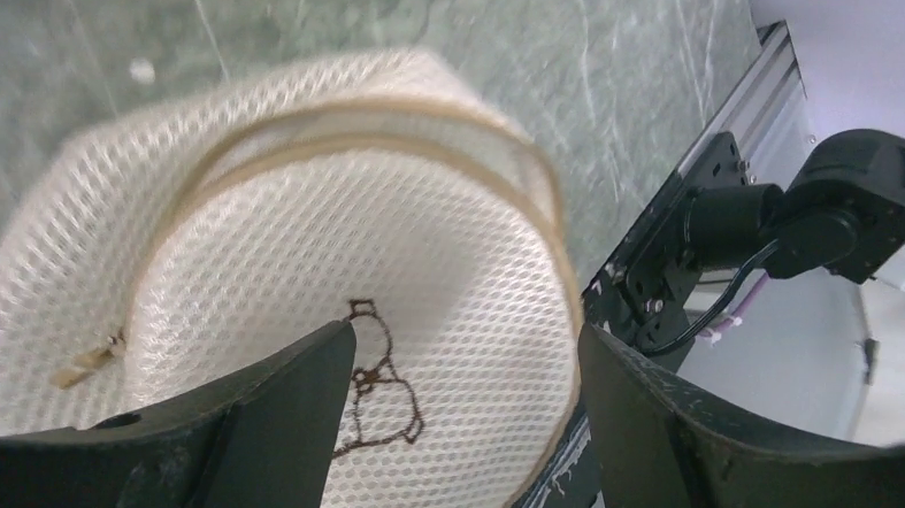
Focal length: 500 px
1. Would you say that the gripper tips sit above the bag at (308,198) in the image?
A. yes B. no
B
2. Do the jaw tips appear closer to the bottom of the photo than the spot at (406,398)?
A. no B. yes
A
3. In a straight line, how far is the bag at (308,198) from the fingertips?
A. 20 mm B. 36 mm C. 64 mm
C
